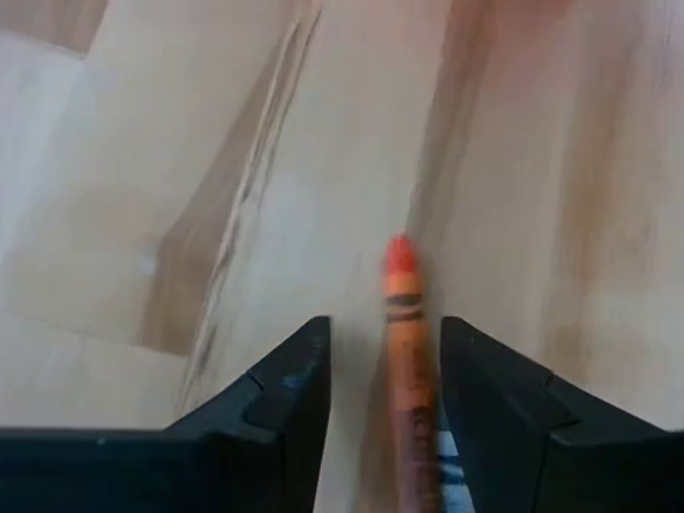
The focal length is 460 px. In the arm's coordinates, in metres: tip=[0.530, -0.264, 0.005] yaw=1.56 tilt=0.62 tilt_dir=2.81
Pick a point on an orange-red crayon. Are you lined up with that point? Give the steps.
Orange-red crayon: at (412, 386)
Where the gripper would land, going straight down: (386, 341)
Gap right in the image ≈ 0.006 m
Gap up in the image ≈ -0.011 m
Image right, in the arm's axes = (cos(yaw), sin(yaw)) = (cos(1.56), sin(1.56)) = (0.011, 1.000)
Image up, in the arm's axes = (-sin(yaw), cos(yaw)) = (-1.000, 0.011)
Move = gap right × image right + gap up × image up = 0.006 × (0.011, 1.000) + (-0.011) × (-1.000, 0.011) = (0.011, 0.006) m
New position = tip + move = (0.530, -0.264) + (0.011, 0.006) = (0.541, -0.258) m
Length of the move = √(0.011² + 0.006²) = 0.013 m
Lined up (within 0.02 m)? 0.013 < 0.02, so yes
